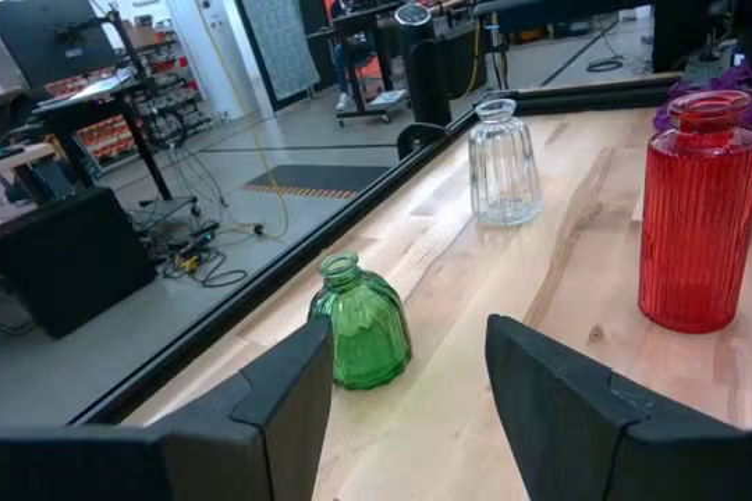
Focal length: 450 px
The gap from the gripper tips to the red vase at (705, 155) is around 201 mm.
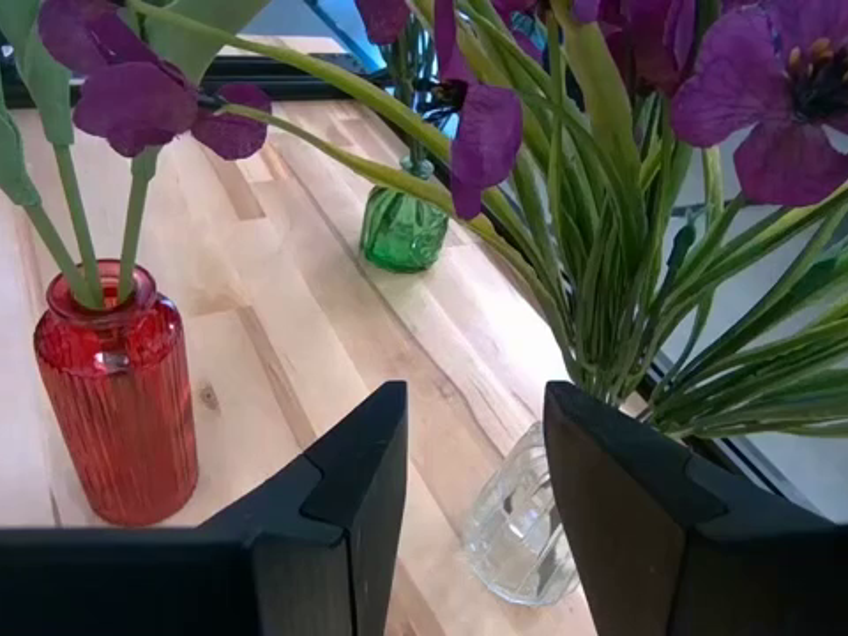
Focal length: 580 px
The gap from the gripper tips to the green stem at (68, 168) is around 168 mm.
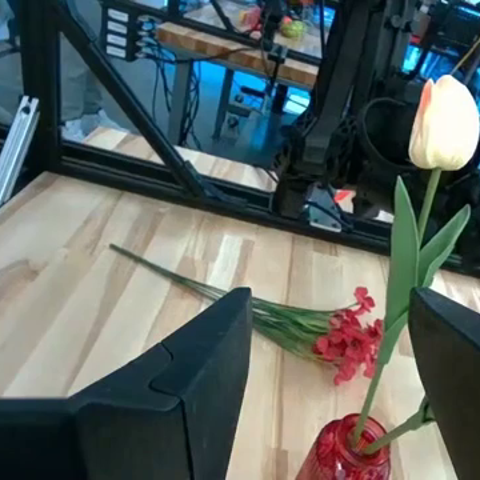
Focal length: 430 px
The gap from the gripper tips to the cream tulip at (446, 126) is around 139 mm.
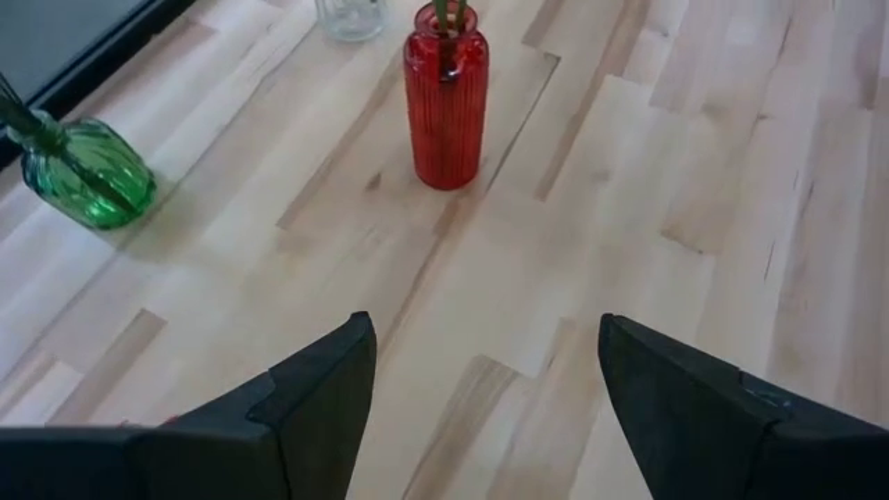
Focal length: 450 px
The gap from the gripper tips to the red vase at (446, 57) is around 195 mm.
